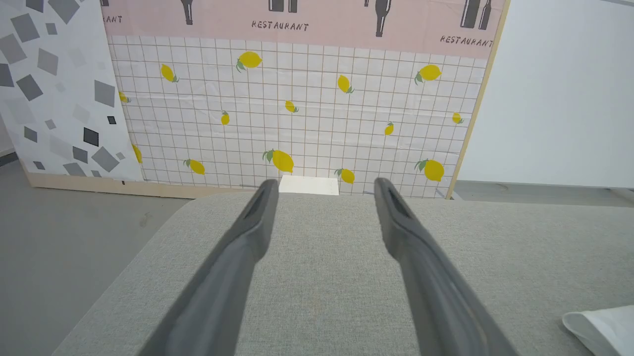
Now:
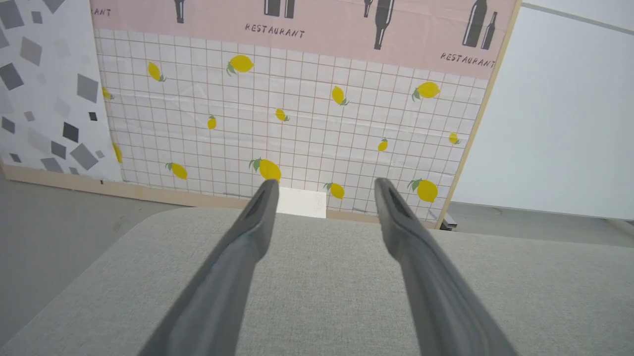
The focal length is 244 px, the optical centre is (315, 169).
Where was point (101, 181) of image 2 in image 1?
[122, 181]
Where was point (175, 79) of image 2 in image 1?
[187, 79]
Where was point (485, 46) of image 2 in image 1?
[483, 27]
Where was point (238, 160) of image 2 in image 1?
[252, 152]
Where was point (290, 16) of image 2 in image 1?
[294, 10]
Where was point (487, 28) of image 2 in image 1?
[483, 9]
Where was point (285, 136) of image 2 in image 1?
[295, 127]
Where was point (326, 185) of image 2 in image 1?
[336, 171]
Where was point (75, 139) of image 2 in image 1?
[96, 143]
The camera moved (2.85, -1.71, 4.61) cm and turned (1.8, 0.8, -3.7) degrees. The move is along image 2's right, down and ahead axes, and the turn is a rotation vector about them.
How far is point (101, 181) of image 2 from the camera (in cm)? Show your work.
Match in image 1: (122, 181)
Lens distortion: too large to triangulate
Depth ≈ 96.8 cm
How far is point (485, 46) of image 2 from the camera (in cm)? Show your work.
Match in image 1: (483, 27)
Lens distortion: small
With the camera's turn undone = (483, 27) rotated by (-1.8, -0.8, 3.7) degrees = (484, 49)
Parallax in y = 49 − 46 = 3 px, too small to triangulate
Depth ≈ 72.6 cm
